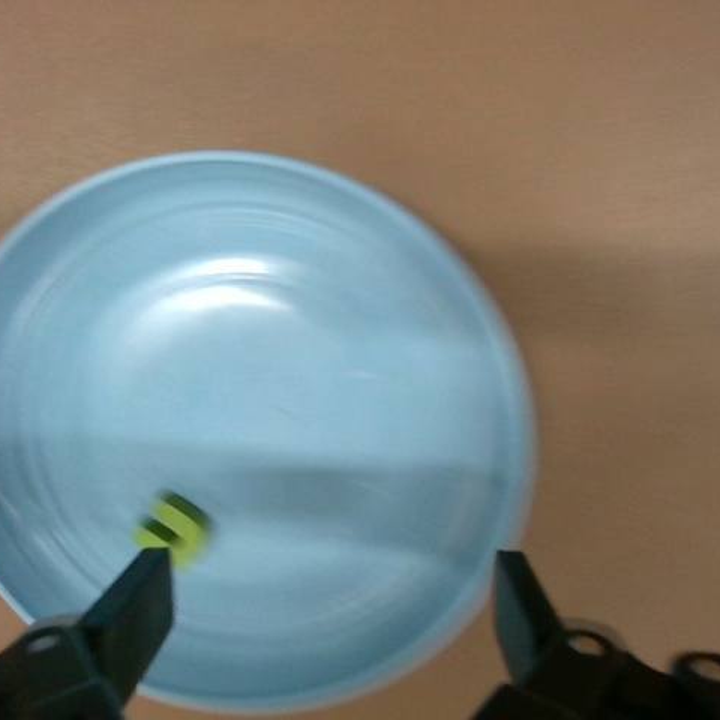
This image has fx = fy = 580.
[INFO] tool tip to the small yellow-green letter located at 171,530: 9 cm
